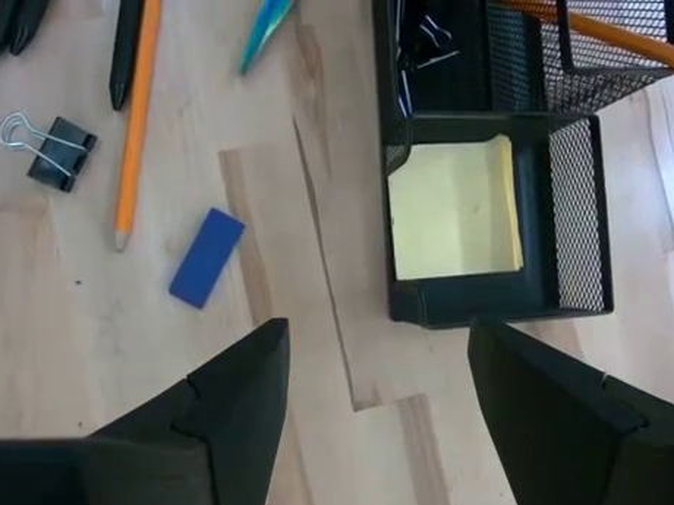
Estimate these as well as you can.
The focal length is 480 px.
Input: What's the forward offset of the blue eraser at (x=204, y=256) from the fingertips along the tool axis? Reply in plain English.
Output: The forward offset of the blue eraser at (x=204, y=256) from the gripper's fingertips along the approach axis is 14 centimetres.
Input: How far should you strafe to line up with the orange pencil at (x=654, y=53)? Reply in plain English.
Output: The left/right gap between the gripper fingers and the orange pencil at (x=654, y=53) measures 12 centimetres right.
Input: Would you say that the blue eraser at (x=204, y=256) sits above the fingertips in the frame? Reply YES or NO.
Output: YES.
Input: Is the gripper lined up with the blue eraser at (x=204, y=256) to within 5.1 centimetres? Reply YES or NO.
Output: NO.
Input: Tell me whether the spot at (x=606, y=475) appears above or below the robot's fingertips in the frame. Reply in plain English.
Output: The spot at (x=606, y=475) appears below the robot's fingertips in the frame.
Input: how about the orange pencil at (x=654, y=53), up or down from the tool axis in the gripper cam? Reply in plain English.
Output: In the wrist camera frame, the gripper points at the orange pencil at (x=654, y=53) by going up.
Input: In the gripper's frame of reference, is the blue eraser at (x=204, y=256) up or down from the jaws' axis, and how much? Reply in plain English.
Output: In the gripper frame, the vertical correction needed to align with the blue eraser at (x=204, y=256) is 3 centimetres down.
